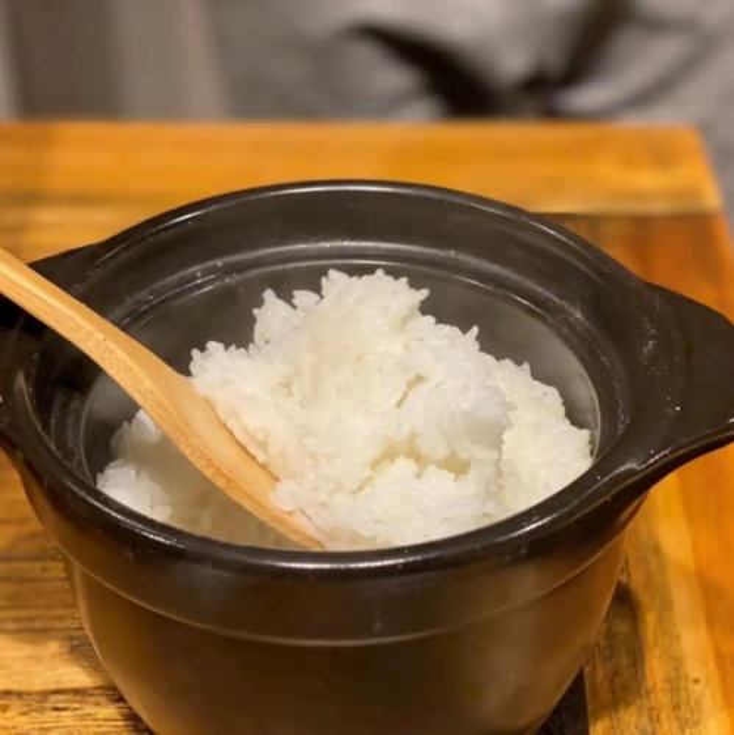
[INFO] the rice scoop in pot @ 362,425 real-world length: 135 millimetres
